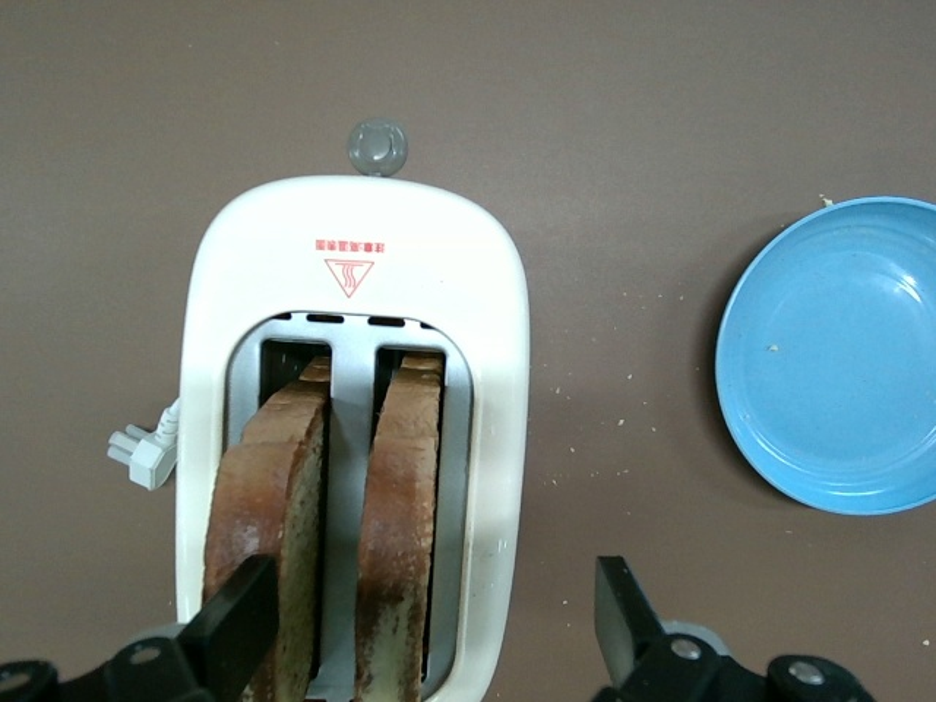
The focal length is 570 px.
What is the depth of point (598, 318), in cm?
36.7
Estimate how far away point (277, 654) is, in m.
0.151
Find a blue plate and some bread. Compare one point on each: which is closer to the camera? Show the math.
Blue plate: at (827, 335), depth ≈ 36.5 cm
Bread: at (398, 525), depth ≈ 14.4 cm
Compare the depths: 14.4 < 36.5
Answer: bread
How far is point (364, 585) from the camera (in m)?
0.142
